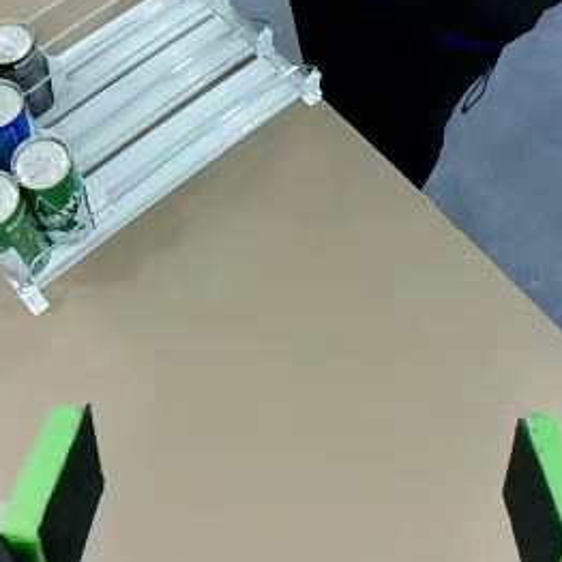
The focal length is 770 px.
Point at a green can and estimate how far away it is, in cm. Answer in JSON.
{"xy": [41, 164], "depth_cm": 62.1}
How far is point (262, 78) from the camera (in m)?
0.828
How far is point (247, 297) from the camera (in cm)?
73.3
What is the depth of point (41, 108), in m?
0.779
